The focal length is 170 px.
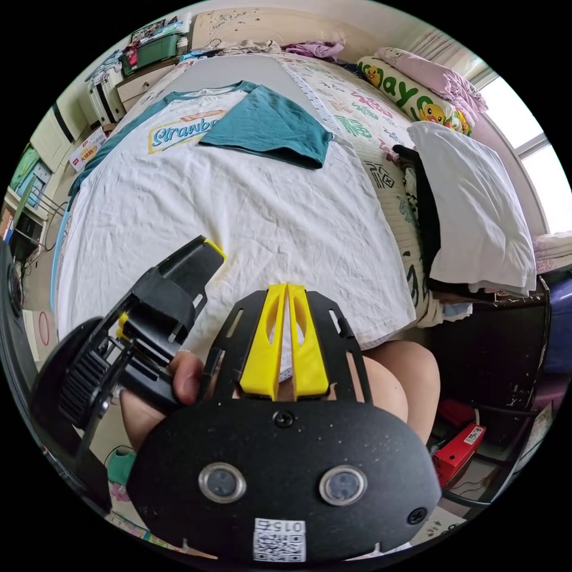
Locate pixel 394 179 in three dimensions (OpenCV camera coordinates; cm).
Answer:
(29.7, -29.8, 34.0)

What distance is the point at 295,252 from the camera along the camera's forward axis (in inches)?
9.04

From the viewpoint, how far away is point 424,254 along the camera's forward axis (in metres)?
0.303

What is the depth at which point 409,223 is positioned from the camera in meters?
0.323

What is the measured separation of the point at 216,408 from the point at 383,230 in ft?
1.157

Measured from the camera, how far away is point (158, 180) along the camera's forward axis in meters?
0.200

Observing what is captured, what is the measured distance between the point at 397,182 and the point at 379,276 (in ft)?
1.066

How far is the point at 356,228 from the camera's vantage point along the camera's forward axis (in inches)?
10.25

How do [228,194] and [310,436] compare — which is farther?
[228,194]

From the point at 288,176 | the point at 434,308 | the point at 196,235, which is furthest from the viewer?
the point at 434,308

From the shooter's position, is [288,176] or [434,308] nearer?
[288,176]

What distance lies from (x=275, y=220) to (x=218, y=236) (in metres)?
0.083

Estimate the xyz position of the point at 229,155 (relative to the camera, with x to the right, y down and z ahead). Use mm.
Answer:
(-97, -238, 232)

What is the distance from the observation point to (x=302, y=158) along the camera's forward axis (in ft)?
0.848

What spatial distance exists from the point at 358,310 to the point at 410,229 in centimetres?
27.0

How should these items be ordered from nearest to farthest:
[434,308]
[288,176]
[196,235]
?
[196,235] → [288,176] → [434,308]

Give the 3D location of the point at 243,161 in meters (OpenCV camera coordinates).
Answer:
(-0.071, -0.220, 0.236)

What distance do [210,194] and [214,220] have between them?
0.049m

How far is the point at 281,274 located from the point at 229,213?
0.382 feet

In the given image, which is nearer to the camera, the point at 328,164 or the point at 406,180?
the point at 328,164

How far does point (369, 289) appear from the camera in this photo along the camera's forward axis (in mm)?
248

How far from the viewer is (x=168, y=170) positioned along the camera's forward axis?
20.6 cm

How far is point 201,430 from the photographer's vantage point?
0.127 feet
